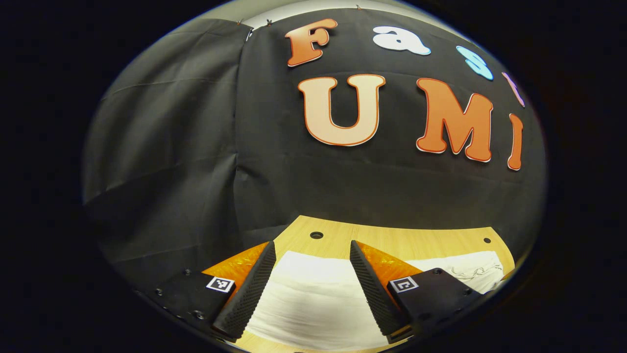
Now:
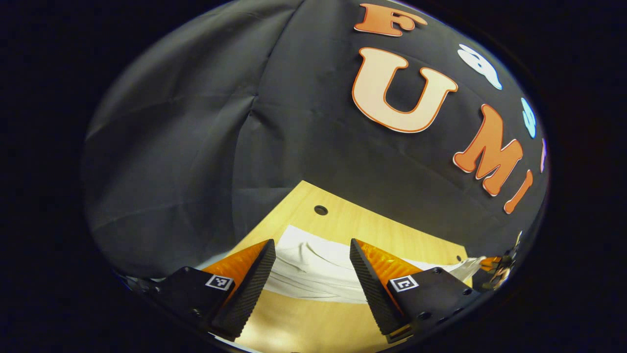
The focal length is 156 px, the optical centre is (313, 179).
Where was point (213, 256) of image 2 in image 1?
hidden
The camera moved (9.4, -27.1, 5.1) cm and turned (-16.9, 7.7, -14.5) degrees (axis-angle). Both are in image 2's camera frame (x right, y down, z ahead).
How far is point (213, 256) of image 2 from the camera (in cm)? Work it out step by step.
Same point in image 1: hidden, so can't triangulate
Depth by eye ≈ 61.0 cm
